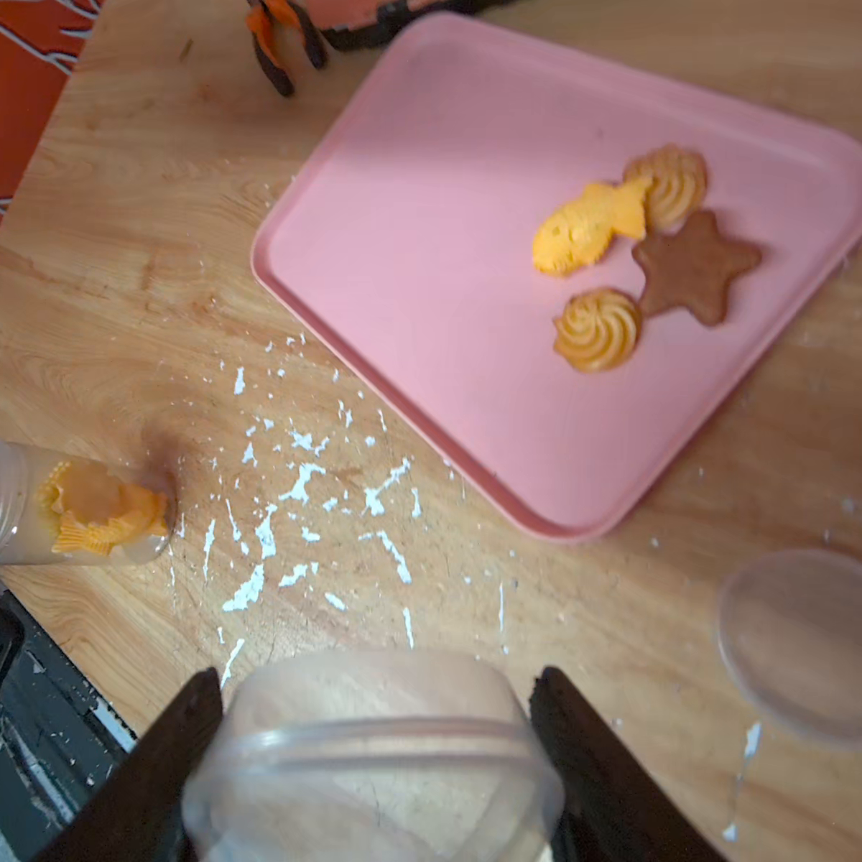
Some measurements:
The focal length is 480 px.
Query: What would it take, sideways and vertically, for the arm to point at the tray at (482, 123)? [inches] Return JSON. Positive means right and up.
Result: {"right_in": 2.5, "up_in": 4.3}
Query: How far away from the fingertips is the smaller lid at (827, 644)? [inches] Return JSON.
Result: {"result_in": 7.7}
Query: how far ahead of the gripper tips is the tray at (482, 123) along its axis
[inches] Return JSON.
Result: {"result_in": 11.7}
